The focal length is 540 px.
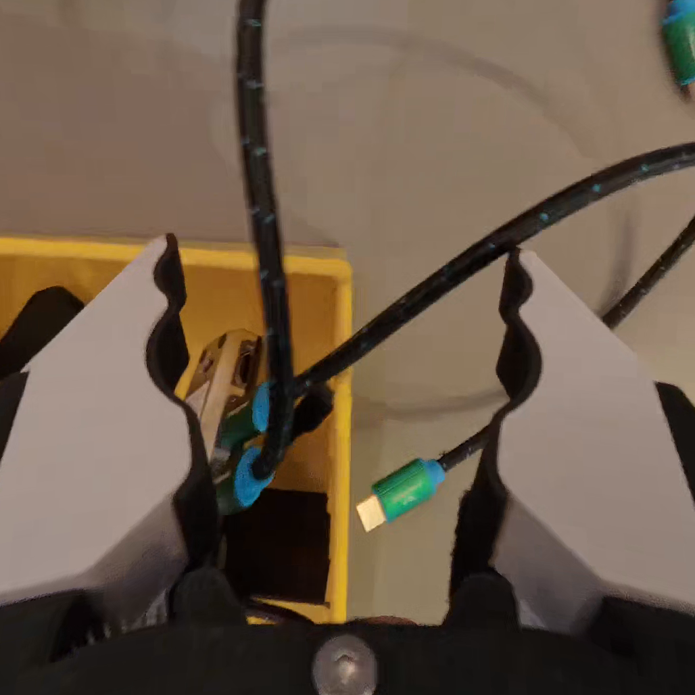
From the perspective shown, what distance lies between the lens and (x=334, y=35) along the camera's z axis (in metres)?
0.228

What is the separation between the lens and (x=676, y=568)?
0.215 ft

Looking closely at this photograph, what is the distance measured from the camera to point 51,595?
2.43 inches

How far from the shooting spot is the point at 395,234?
254 mm

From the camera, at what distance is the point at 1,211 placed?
0.886 feet

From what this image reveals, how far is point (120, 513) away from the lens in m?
0.069

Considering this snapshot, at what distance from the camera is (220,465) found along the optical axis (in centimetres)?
19.1

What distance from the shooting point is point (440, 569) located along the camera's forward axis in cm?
31.0

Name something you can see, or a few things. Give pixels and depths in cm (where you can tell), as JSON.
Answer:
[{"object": "bench", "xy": [46, 68], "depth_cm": 24.5}, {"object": "switch", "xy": [224, 378], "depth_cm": 22.7}, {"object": "free plug", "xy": [400, 493], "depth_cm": 24.4}, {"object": "HDMI cables", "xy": [256, 82]}]
